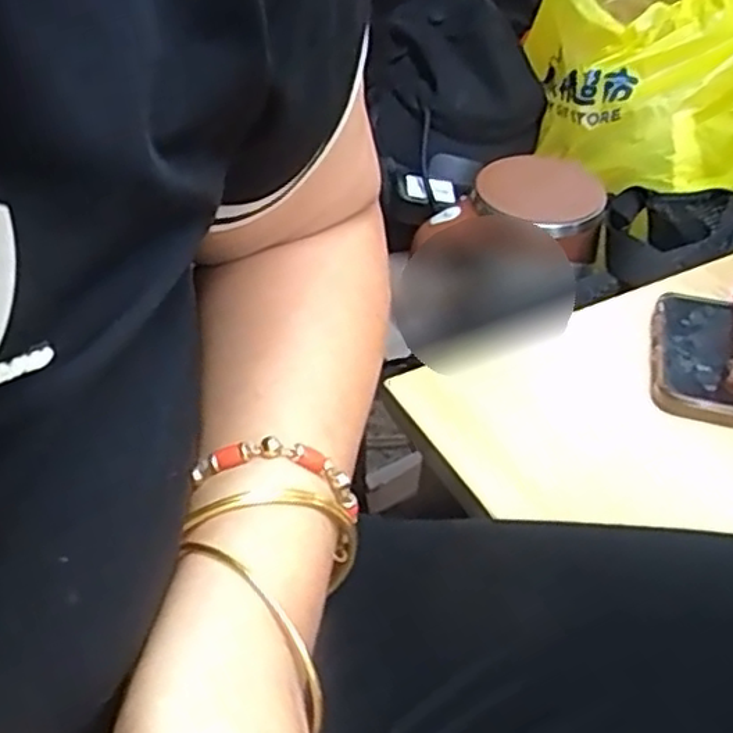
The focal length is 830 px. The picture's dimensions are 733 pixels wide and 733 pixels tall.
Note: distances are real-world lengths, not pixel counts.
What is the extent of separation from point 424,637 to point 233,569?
62 millimetres

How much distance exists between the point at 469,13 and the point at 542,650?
675 millimetres

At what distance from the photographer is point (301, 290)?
0.911 ft

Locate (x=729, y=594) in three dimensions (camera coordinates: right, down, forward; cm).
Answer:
(8.8, 5.5, 21.6)

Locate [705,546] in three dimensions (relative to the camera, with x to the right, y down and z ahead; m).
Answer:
(0.088, 0.046, 0.230)

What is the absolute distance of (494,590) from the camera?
0.25m

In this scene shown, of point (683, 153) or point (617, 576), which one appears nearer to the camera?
point (617, 576)

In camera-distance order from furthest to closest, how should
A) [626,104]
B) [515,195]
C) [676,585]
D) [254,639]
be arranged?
[626,104] → [515,195] → [676,585] → [254,639]

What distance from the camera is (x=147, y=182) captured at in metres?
0.15

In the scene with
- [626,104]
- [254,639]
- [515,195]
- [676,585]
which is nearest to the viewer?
[254,639]

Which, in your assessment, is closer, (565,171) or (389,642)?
(389,642)

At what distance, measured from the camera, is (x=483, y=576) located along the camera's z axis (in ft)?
0.83

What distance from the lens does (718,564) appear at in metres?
0.22

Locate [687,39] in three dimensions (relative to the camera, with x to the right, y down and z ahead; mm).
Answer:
(240, -247, 633)

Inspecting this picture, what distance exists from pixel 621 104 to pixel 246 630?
54.1cm

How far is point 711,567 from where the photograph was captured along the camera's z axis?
0.735 ft

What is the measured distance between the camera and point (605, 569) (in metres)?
0.24

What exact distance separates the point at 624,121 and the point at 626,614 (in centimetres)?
49.6

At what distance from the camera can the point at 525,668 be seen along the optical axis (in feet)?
0.73

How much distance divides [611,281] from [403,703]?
370 mm

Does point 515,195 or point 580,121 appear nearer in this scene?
point 515,195

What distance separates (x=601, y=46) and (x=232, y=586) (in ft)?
1.93

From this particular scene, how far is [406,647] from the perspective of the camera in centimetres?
23.7
